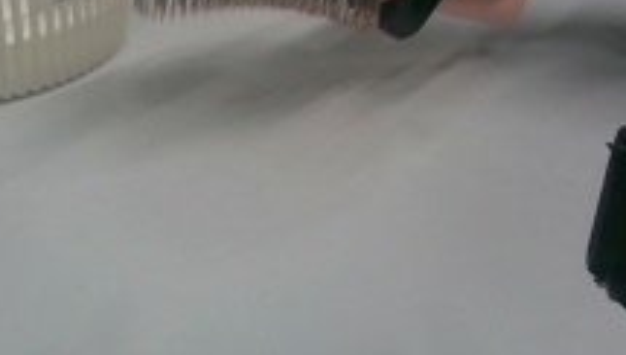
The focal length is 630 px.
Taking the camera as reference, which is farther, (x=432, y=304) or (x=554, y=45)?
(x=554, y=45)

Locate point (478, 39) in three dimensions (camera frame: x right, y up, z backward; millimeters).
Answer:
(103, 88, -413)

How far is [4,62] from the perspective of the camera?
270mm

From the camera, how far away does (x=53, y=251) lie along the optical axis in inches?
8.37

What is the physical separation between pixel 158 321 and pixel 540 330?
0.122 meters

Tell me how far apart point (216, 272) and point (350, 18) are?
148 millimetres

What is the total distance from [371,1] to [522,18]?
191 millimetres

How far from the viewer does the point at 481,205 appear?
27.0 centimetres

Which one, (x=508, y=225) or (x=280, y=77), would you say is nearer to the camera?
(x=508, y=225)

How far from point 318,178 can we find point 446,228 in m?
0.054

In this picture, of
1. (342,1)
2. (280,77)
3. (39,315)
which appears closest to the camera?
(39,315)

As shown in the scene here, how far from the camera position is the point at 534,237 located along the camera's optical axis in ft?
0.849

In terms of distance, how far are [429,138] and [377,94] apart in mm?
43

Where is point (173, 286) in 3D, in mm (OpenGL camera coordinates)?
(-47, -36, -210)

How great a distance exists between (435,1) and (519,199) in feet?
0.337

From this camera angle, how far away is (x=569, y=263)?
9.81 inches

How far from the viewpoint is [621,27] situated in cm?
45.8

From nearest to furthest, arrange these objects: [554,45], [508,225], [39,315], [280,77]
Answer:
[39,315] → [508,225] → [280,77] → [554,45]

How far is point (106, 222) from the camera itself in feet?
0.752

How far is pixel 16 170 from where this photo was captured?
0.245 m

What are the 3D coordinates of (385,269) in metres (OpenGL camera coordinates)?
(0.024, -0.032, -0.231)

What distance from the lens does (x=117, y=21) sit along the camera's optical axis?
12.77 inches

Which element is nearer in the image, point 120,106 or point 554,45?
point 120,106
